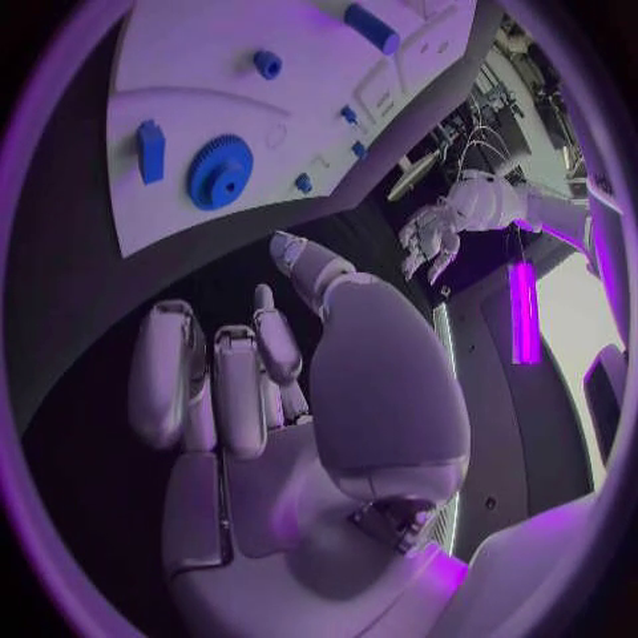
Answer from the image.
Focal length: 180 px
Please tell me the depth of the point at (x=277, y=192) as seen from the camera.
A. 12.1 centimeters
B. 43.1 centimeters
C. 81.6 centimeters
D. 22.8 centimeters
D. 22.8 centimeters

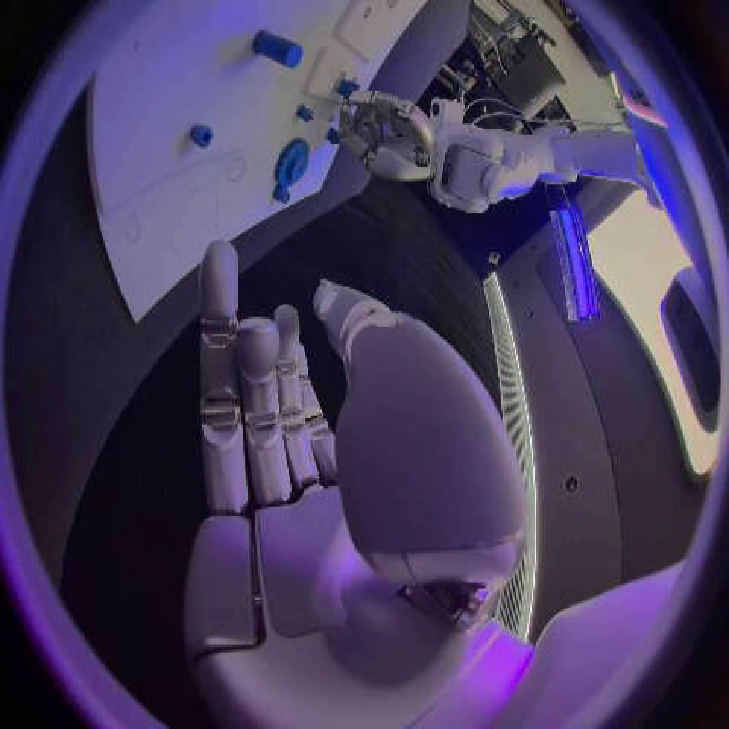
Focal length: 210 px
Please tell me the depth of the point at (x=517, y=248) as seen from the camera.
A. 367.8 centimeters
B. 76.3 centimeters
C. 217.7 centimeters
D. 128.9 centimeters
C. 217.7 centimeters

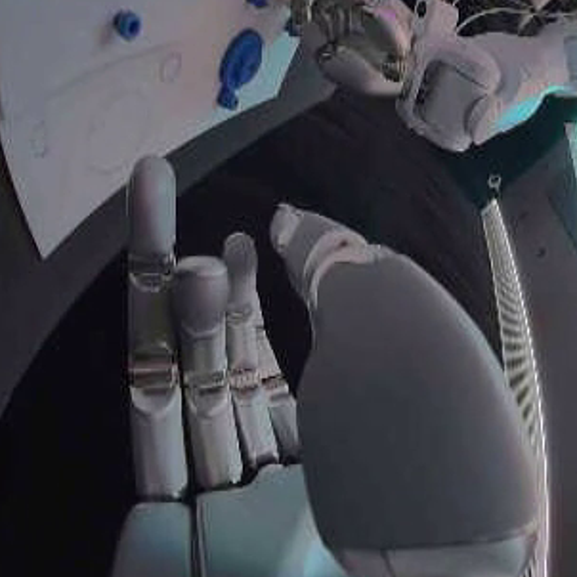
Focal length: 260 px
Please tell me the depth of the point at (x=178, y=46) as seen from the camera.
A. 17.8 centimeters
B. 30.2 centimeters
A. 17.8 centimeters

